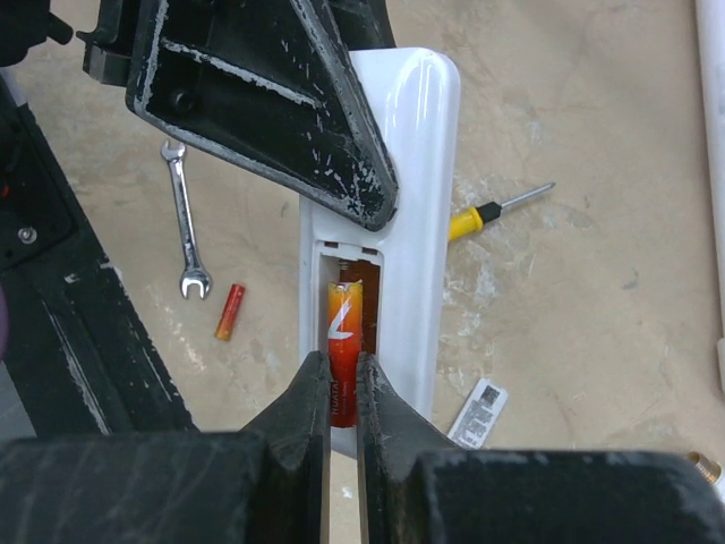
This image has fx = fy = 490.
From the camera's point of view, which is nearer: the surface at (560,66) or the surface at (391,44)? The nearer one is the surface at (391,44).
How far apart, point to point, are the surface at (391,44) and the surface at (458,381)? approx 0.263 m
Depth of the surface at (19,381) from the viewer? Around 0.370 m.
camera to the surface at (170,356) distance pls That's 0.372 m.
